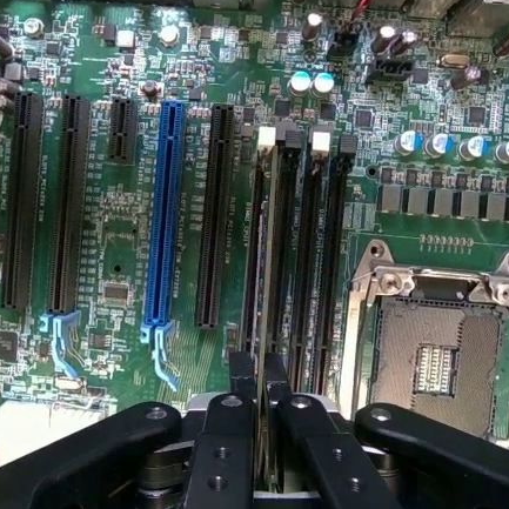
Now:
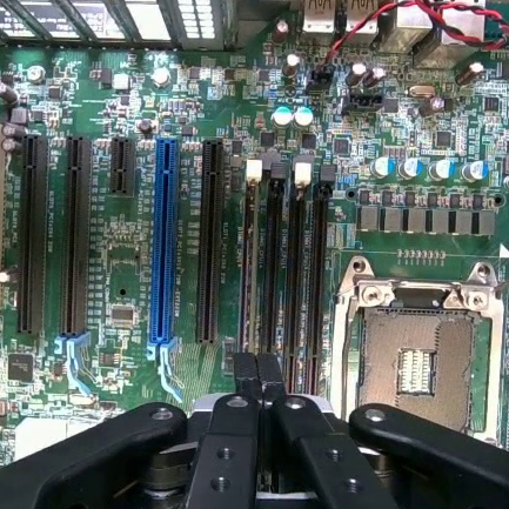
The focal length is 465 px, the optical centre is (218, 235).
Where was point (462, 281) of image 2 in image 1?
[491, 272]
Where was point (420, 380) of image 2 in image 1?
[439, 379]
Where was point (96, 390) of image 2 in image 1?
[84, 374]
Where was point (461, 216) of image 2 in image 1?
[493, 201]
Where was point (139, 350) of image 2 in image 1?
[132, 333]
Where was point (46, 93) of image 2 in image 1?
[43, 49]
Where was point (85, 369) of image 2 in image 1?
[73, 351]
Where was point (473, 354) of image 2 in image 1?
[499, 353]
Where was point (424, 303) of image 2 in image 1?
[448, 295]
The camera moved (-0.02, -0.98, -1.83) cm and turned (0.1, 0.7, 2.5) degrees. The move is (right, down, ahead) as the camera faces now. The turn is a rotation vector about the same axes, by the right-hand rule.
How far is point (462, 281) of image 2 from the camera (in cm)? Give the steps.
In image 1: (491, 272)
Lens distortion: small
With the camera's turn undone = (491, 272) rotated by (-0.1, -0.7, -2.5) degrees = (485, 261)
Parallax in x = 485 - 462 = 23 px
Pixels from centre = 485 - 218 = 267 px
Depth = (focal length · move right - pixels from centre · move ahead) / parallax = (465 · (-0.02) - 267 · (-1.83)) / 23 = (-9.3 - (-488.61)) / 23 = 479.31 / 23 = 20.8 cm
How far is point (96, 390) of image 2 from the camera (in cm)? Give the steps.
In image 1: (84, 374)
Lens distortion: small
With the camera's turn undone = (84, 374) rotated by (-0.1, -0.7, -2.5) degrees = (84, 381)
Parallax in x = 84 - 96 = -12 px
Pixels from centre = 84 - 218 = -134 px
Depth = (focal length · move right - pixels from centre · move ahead) / parallax = (465 · (-0.02) - (-134) · (-1.83)) / (-12) = (-9.3 - 245.22) / (-12) = -254.52 / (-12) = 21.2 cm
